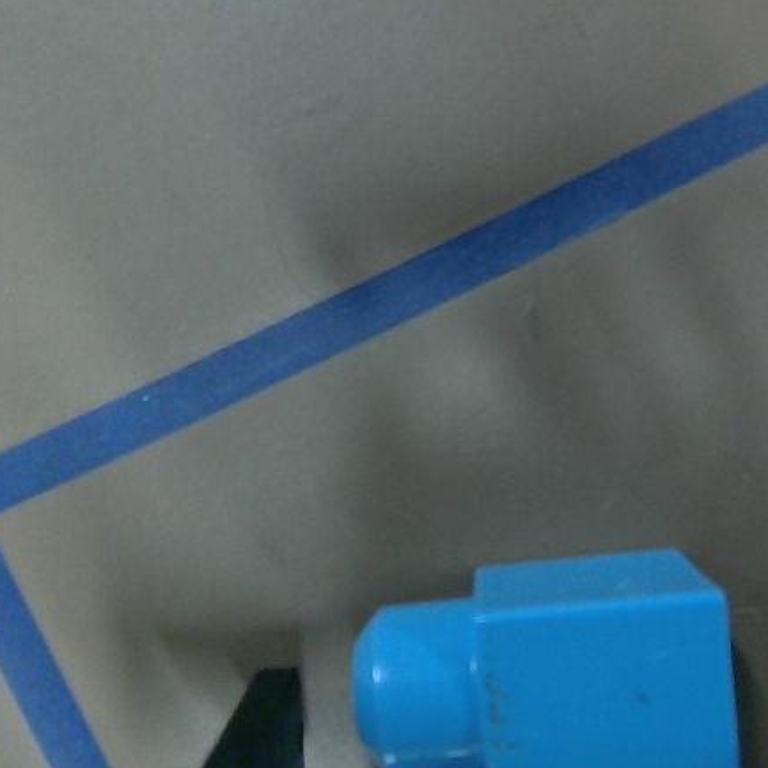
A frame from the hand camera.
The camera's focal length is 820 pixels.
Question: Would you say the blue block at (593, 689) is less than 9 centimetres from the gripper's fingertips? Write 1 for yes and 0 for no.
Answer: 1

